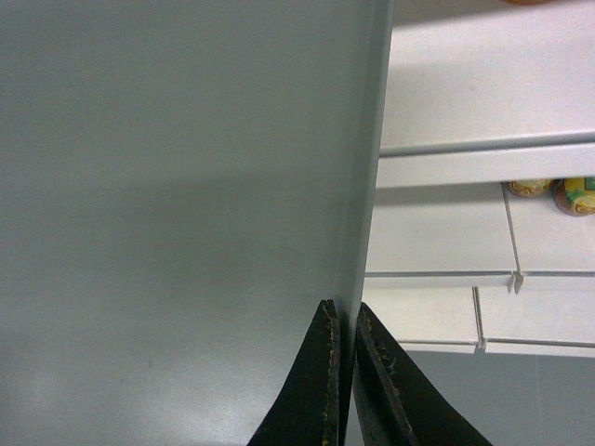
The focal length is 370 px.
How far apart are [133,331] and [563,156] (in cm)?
30.0

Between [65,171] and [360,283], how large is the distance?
122mm

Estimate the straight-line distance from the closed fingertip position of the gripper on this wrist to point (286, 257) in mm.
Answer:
25

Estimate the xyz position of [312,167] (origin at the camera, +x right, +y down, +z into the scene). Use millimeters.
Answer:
(2, -21, 121)

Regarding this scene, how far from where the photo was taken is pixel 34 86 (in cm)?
16.2

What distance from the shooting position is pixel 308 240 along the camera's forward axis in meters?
0.115

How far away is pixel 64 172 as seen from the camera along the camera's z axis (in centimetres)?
14.3

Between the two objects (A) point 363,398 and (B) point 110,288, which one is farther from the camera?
(B) point 110,288

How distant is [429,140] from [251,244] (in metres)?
0.212

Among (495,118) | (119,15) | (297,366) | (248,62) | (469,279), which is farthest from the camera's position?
(469,279)

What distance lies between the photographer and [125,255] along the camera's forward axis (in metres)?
0.127

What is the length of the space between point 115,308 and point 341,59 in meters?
0.115

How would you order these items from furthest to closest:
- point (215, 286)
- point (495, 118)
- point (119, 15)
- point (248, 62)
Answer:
1. point (495, 118)
2. point (119, 15)
3. point (248, 62)
4. point (215, 286)

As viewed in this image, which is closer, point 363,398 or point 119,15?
point 363,398

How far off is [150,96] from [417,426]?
0.143 meters

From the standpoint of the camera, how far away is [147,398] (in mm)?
113

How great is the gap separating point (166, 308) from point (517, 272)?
1.792 ft

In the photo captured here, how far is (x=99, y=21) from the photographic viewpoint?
0.553 ft

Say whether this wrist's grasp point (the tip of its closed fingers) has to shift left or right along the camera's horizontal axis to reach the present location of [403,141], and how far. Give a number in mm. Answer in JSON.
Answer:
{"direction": "right", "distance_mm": 66}

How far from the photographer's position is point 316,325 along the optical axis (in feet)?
0.284

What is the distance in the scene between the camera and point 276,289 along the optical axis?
113mm

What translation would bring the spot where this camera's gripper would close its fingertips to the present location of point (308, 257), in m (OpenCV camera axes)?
(-0.008, -0.015, 0.012)

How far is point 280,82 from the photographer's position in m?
0.134

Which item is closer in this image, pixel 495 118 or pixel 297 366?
pixel 297 366

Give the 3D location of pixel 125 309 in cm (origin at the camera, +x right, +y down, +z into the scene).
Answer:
(-5.9, 2.6, 12.1)

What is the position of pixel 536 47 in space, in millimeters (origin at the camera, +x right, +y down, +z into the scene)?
(197, -156, 315)

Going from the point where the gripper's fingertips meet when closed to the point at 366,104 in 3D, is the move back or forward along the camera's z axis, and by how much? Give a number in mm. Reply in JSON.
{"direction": "forward", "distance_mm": 25}
